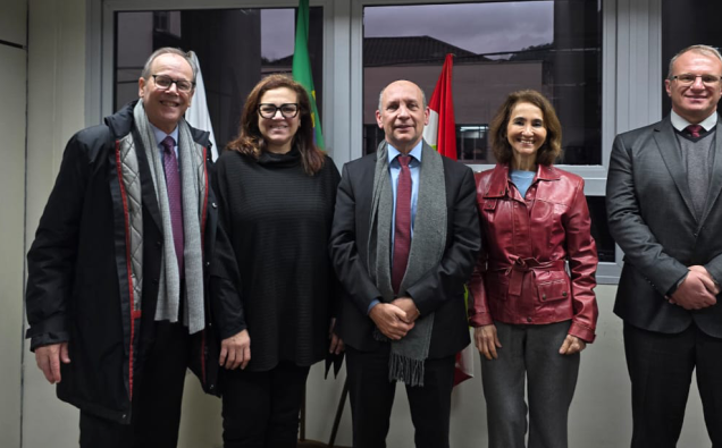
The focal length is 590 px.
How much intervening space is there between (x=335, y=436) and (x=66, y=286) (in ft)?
4.81

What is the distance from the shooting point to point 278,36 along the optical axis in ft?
9.69

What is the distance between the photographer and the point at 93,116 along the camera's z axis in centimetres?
299

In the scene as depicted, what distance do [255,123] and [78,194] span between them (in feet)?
2.03

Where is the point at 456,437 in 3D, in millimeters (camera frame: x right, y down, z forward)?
(458, 1015, 2829)

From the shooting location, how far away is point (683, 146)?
199 cm

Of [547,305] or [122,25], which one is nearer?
[547,305]

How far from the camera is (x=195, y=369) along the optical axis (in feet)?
6.64

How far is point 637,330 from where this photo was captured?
6.71 ft

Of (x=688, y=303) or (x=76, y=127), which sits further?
(x=76, y=127)

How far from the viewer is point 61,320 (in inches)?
71.2

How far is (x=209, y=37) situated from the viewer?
9.79 ft

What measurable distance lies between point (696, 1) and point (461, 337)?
1.95m

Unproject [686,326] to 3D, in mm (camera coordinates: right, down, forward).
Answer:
(1079, 338, 1937)

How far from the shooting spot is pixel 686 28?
105 inches

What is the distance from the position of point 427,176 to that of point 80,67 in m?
1.97

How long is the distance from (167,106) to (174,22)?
135 centimetres

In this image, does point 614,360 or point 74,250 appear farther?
point 614,360

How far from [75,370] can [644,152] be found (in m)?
1.99

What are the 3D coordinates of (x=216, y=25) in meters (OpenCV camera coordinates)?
(-0.73, -1.01, 2.99)

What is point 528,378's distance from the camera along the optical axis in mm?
2071
